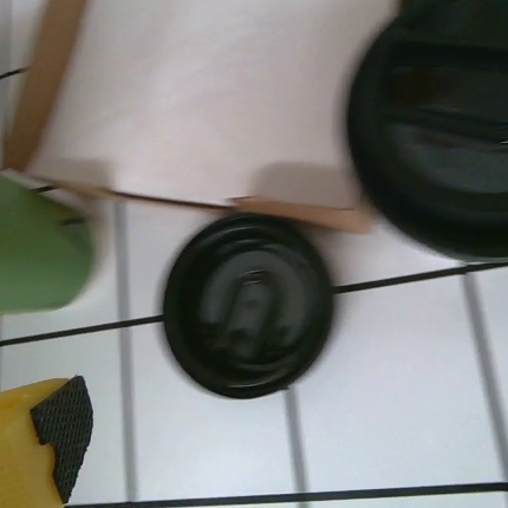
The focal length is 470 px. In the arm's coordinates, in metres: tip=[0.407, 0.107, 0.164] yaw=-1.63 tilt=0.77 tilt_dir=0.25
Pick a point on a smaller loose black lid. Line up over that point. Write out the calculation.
Smaller loose black lid: pixel (247, 305)
Spot straight below the gripper: (397, 373)
Error right in the image ~ -0.073 m
Error up in the image ~ 0.035 m
Image right, in the arm's axes = (cos(yaw), sin(yaw)) = (cos(-1.63), sin(-1.63)) = (-0.059, -0.998)
Image up, in the arm's axes = (-sin(yaw), cos(yaw)) = (0.998, -0.059)
Move = error right * image right + error up * image up = -0.073 * (-0.059, -0.998) + 0.035 * (0.998, -0.059) = (0.039, 0.071) m
New position = tip + move = (0.407, 0.107) + (0.039, 0.071) = (0.446, 0.178) m
Length of the move = sqrt(0.039**2 + 0.071**2) = 0.081 m
Lined up before moving (within 0.02 m)? 0.081 >= 0.02, so no
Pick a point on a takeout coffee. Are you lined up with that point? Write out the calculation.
Takeout coffee: pixel (499, 112)
Spot straight below the gripper: (397, 373)
Error right in the image ~ 0.045 m
Error up in the image ~ 0.071 m
Image right, in the arm's axes = (cos(yaw), sin(yaw)) = (cos(-1.63), sin(-1.63)) = (-0.059, -0.998)
Image up, in the arm's axes = (-sin(yaw), cos(yaw)) = (0.998, -0.059)
Move = error right * image right + error up * image up = 0.045 * (-0.059, -0.998) + 0.071 * (0.998, -0.059) = (0.068, -0.049) m
New position = tip + move = (0.407, 0.107) + (0.068, -0.049) = (0.475, 0.058) m
Length of the move = sqrt(0.068**2 + (-0.049)**2) = 0.084 m
Lined up (within 0.02 m)? 0.084 >= 0.02, so no
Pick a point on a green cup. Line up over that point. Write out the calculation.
Green cup: pixel (32, 260)
Spot straight below the gripper: (397, 373)
Error right in the image ~ -0.170 m
Error up in the image ~ 0.056 m
Image right, in the arm's axes = (cos(yaw), sin(yaw)) = (cos(-1.63), sin(-1.63)) = (-0.059, -0.998)
Image up, in the arm's axes = (-sin(yaw), cos(yaw)) = (0.998, -0.059)
Move = error right * image right + error up * image up = -0.170 * (-0.059, -0.998) + 0.056 * (0.998, -0.059) = (0.066, 0.166) m
New position = tip + move = (0.407, 0.107) + (0.066, 0.166) = (0.473, 0.273) m
Length of the move = sqrt(0.066**2 + 0.166**2) = 0.179 m
Lined up before moving (within 0.02 m)? 0.179 >= 0.02, so no
